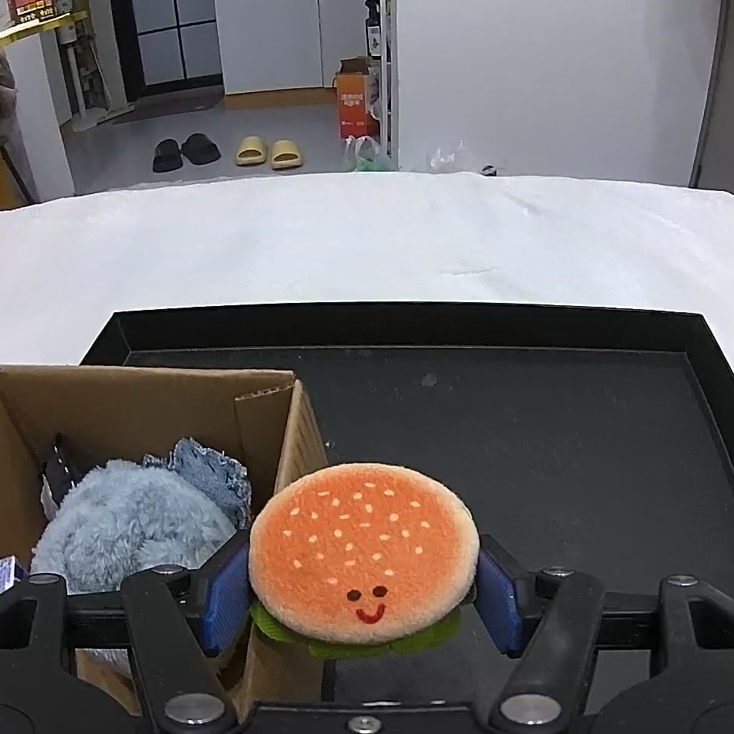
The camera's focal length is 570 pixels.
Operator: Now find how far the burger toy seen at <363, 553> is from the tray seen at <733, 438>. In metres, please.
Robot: 0.280 metres
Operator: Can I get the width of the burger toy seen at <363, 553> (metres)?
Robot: 0.047 metres
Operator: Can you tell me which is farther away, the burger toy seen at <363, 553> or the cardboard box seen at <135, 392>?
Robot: the cardboard box
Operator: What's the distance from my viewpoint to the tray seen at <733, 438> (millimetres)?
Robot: 289 millimetres
